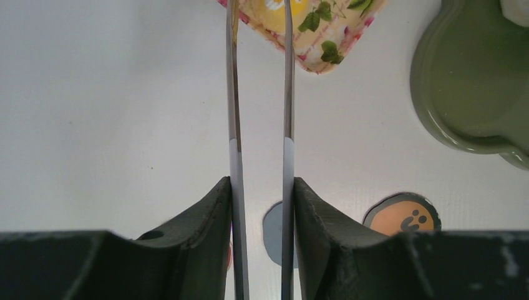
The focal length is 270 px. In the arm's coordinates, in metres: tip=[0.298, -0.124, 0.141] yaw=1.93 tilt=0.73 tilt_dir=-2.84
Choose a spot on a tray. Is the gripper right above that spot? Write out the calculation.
Tray: pixel (469, 78)
Spot straight below the gripper: (257, 148)
Gap right in the picture ~ 0.219 m
Gap up in the picture ~ 0.071 m
Picture right, in the arm's axes = (cos(yaw), sin(yaw)) = (cos(1.93), sin(1.93)) = (-0.352, 0.936)
Picture up, in the arm's axes = (-sin(yaw), cos(yaw)) = (-0.936, -0.352)
Move = gap right * picture right + gap up * picture up = 0.219 * (-0.352, 0.936) + 0.071 * (-0.936, -0.352) = (-0.144, 0.180) m
Target = tip + move = (0.298, -0.124) + (-0.144, 0.180) = (0.154, 0.056) m
Distance to move = sqrt((-0.144)**2 + 0.180**2) = 0.231 m
Lined up (within 0.02 m)? 0.231 >= 0.02, so no
